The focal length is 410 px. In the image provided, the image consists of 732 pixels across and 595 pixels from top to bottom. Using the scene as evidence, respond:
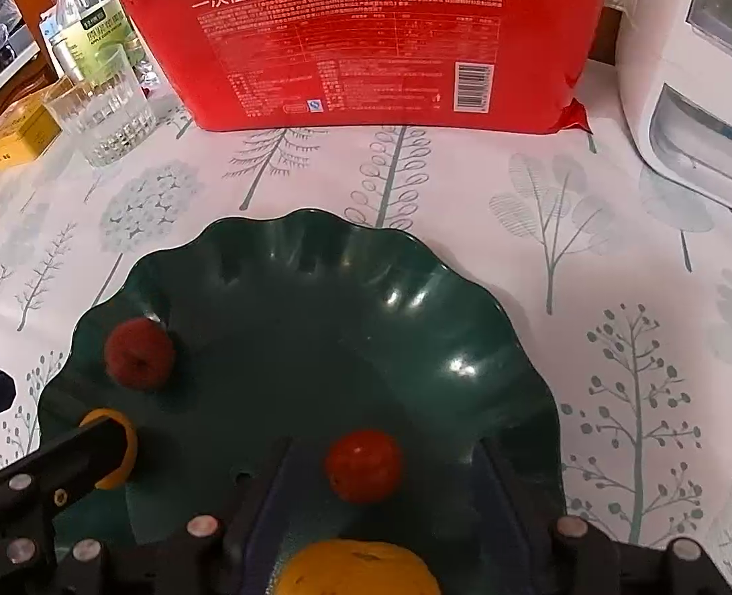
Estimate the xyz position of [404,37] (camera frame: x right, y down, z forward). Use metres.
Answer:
(0.019, -0.144, 0.193)

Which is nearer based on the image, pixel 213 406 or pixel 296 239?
pixel 213 406

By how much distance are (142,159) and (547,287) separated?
31.2 cm

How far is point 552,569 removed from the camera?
62 millimetres

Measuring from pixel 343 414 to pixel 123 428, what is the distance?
0.324 feet

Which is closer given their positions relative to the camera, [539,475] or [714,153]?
[539,475]

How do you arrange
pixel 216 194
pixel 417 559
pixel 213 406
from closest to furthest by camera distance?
pixel 417 559 → pixel 213 406 → pixel 216 194

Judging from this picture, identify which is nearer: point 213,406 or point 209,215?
point 213,406

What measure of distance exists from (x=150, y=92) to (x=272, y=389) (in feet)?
1.219

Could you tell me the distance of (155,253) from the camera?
0.194 metres

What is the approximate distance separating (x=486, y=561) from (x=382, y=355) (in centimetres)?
9.3

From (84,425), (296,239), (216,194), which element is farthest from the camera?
(216,194)

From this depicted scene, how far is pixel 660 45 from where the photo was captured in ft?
0.498

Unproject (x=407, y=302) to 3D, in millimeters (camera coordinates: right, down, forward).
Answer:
(18, 2, 173)

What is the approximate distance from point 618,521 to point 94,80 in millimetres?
433

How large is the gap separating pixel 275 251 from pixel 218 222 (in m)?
0.036

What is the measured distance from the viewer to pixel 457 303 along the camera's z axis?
6.47 inches

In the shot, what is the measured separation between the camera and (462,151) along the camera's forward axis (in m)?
0.243

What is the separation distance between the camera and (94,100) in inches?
9.97

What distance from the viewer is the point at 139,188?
27.0 cm

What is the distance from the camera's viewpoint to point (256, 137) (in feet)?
0.906

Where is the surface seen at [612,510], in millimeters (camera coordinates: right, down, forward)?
(104, 87, 132)

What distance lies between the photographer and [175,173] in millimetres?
270
